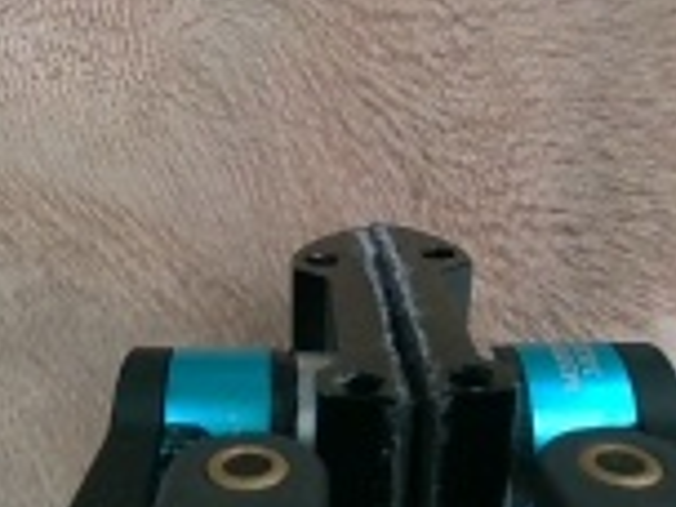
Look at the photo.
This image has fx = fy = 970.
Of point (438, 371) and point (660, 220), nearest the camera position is point (438, 371).
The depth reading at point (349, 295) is 95 mm.
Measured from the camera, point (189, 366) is 87 mm away.
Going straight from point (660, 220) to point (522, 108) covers 26 mm.
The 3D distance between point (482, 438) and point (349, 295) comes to 21 mm.
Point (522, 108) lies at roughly 146 mm from the camera.
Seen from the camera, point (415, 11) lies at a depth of 154 mm.
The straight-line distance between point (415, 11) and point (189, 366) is 86 mm.
